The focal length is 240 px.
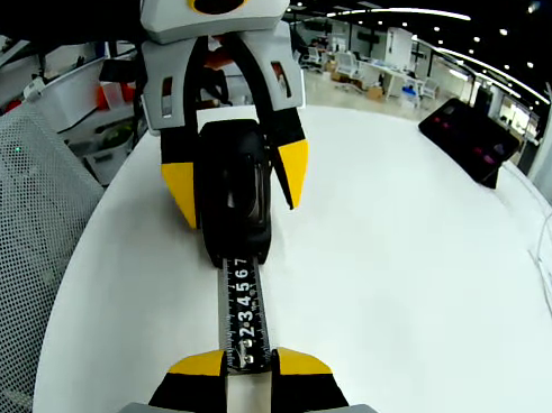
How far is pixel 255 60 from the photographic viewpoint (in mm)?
130

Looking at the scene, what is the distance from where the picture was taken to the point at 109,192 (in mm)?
238

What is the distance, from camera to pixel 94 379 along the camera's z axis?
0.272 ft

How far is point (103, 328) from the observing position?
113mm

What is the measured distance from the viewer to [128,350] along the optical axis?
4.14 inches

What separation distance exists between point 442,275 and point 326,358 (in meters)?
0.13

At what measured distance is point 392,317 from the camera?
0.443 ft

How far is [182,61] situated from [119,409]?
0.707 ft

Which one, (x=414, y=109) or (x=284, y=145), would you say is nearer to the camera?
(x=284, y=145)

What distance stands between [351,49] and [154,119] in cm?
541.9

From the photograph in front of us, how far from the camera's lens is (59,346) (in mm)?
91

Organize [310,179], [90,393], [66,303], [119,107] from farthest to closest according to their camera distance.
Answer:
[119,107], [310,179], [66,303], [90,393]

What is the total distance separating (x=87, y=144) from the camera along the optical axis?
117.6 centimetres

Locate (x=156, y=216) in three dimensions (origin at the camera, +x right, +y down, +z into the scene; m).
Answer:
(-0.113, 0.007, 0.207)

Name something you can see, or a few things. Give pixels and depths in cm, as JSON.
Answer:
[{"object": "tape measure case", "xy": [234, 187], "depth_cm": 14.4}]

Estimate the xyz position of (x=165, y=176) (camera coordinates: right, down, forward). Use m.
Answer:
(-0.072, -0.021, 0.146)

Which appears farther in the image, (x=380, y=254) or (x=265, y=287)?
(x=380, y=254)

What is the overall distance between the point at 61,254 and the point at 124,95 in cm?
105.1
